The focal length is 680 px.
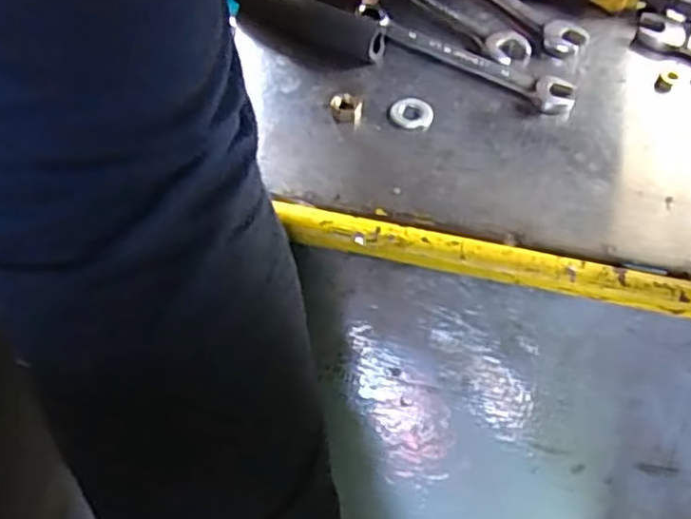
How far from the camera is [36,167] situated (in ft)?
0.682

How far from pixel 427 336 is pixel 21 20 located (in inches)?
8.45

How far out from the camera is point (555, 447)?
33.0cm

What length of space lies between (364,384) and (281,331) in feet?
0.262

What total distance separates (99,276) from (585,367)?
218mm

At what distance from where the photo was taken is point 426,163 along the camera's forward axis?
0.329 meters

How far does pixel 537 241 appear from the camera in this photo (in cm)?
30.6

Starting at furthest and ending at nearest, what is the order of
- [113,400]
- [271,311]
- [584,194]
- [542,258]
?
1. [584,194]
2. [542,258]
3. [271,311]
4. [113,400]

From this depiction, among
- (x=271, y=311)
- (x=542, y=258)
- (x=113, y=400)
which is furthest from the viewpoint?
(x=542, y=258)

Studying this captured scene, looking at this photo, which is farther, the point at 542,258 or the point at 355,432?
the point at 355,432

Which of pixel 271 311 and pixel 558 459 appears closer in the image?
pixel 271 311

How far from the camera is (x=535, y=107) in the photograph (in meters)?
0.352

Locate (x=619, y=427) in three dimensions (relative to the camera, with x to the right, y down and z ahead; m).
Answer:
(0.132, 0.080, 0.325)

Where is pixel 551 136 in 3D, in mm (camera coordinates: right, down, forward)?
(106, -63, 341)

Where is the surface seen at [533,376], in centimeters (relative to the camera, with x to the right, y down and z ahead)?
(9.0, 5.6, 32.3)

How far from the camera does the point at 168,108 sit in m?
0.209

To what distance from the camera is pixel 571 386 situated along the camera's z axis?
0.322 meters

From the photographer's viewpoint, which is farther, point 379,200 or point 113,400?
point 379,200

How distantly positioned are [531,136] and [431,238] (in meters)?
0.090

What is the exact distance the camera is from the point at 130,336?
8.97 inches

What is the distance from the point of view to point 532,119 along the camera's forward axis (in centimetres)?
34.6

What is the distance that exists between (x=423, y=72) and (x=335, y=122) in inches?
2.34

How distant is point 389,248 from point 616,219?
10.9 cm
